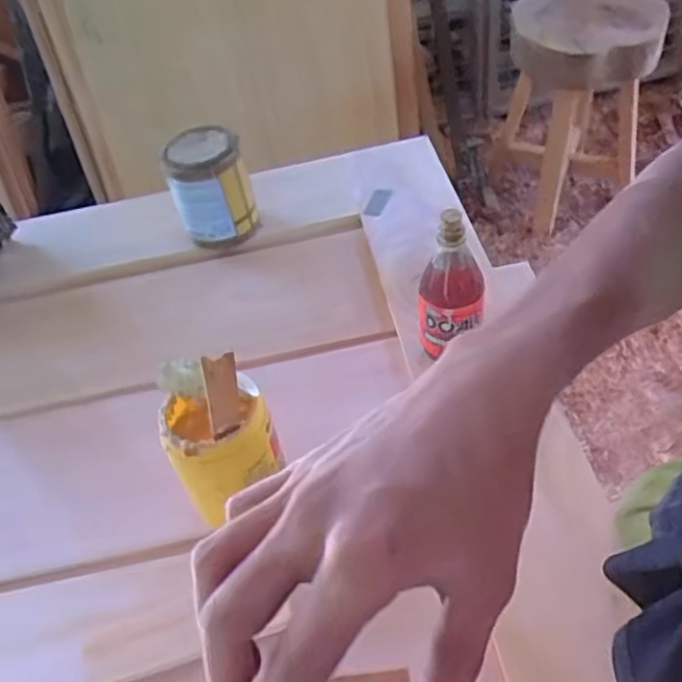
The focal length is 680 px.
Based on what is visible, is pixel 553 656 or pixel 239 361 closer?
pixel 553 656

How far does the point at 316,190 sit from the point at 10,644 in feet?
2.274

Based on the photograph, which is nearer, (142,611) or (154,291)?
(142,611)

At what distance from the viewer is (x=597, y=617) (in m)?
0.551

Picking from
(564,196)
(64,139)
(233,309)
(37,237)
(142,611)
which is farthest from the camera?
(564,196)

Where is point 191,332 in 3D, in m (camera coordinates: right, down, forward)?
(-0.187, -0.010, 0.848)

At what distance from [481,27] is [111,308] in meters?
1.981

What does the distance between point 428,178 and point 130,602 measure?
2.225 ft

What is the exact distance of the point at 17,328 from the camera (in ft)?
3.079

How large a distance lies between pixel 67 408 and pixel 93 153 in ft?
5.378

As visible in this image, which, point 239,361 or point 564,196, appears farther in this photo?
point 564,196

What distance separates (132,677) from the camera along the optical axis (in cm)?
56.8

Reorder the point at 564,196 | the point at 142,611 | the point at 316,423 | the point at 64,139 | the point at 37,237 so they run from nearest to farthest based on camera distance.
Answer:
the point at 142,611 < the point at 316,423 < the point at 37,237 < the point at 64,139 < the point at 564,196

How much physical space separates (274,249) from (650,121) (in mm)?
2176

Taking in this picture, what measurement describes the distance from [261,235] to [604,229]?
0.667 metres

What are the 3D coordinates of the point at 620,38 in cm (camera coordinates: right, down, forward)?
(73.5, -79.6, 178.3)

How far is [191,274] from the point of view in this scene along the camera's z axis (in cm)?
94.8

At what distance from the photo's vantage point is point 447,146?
103.05 inches

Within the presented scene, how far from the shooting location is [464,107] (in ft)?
8.176

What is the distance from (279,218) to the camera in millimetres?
985

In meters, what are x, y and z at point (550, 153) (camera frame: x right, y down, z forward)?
(0.686, -0.613, 2.221)

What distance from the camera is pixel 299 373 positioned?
791 mm

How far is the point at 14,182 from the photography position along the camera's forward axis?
2124 mm
